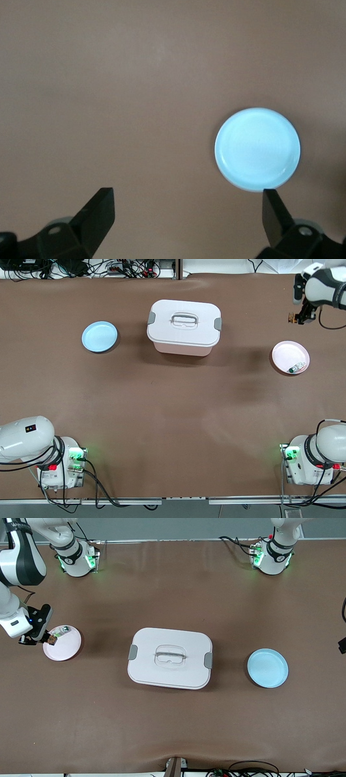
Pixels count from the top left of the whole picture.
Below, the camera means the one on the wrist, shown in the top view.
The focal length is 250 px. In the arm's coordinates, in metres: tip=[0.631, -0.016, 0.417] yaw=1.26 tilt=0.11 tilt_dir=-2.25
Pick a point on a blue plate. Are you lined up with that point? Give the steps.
Blue plate: pixel (257, 149)
Spot straight below the gripper: (219, 125)
Error right in the picture ≈ 0.086 m
Error up in the picture ≈ -0.055 m
Picture right, in the arm's axes = (cos(yaw), sin(yaw)) = (cos(1.26), sin(1.26)) = (0.306, 0.952)
Picture up, in the arm's axes = (-sin(yaw), cos(yaw)) = (-0.952, 0.306)
Move = error right × picture right + error up × picture up = 0.086 × (0.306, 0.952) + (-0.055) × (-0.952, 0.306) = (0.079, 0.065) m
Target = tip + move = (0.631, -0.016) + (0.079, 0.065) = (0.710, 0.049) m
Distance to move = √(0.079² + 0.065²) = 0.102 m
Lined up (within 0.02 m)? 0.102 ≥ 0.02, so no
